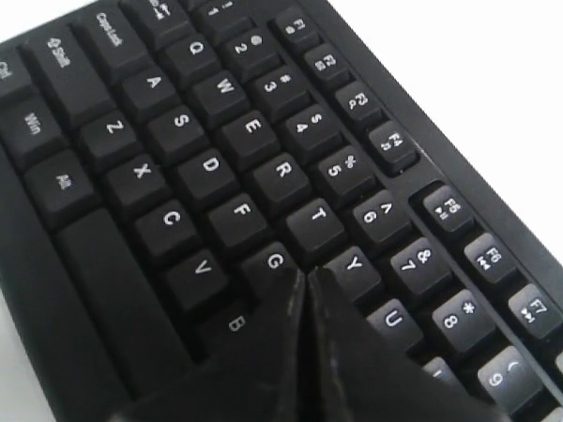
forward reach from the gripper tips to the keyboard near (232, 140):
4.7 centimeters
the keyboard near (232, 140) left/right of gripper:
Left
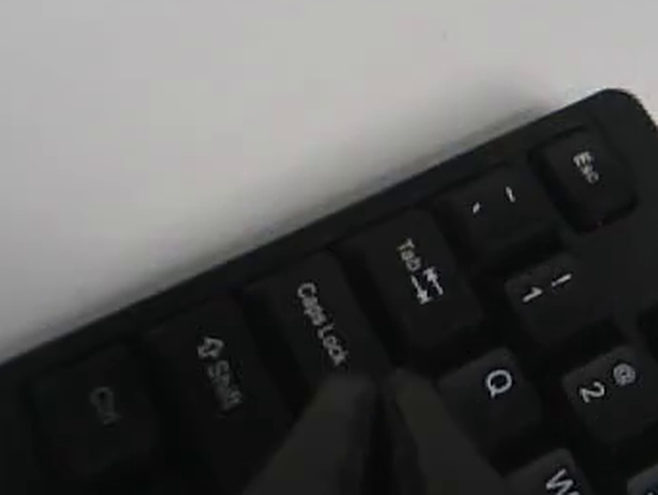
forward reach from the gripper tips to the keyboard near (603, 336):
4.5 centimeters
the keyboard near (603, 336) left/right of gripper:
Right
